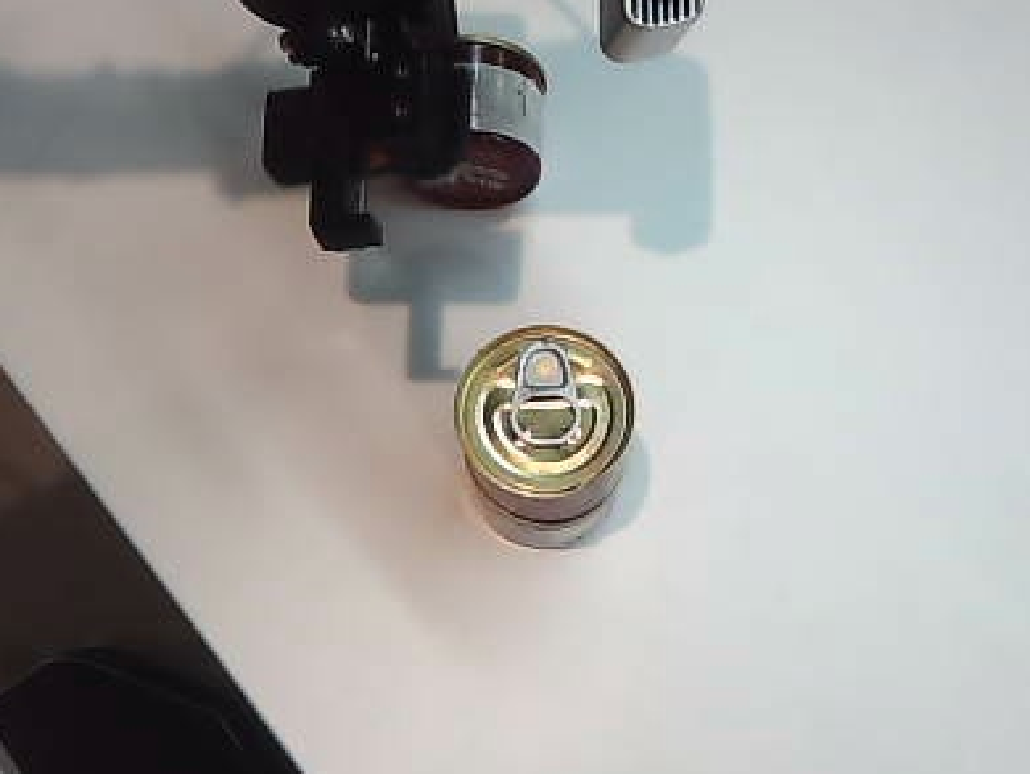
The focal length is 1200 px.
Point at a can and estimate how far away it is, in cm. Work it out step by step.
Pixel: (545, 410)
Edge pixels: (458, 435), (629, 435)
Apparent span = 629 - 458 = 171 px
Actual span ~ 5.1 cm
Depth = focal length * actual span / apparent span = 1200 * 5.1 / 171 = 35.8 cm
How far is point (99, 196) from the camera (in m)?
0.455
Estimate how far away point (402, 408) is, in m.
0.433
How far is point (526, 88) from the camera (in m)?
0.416
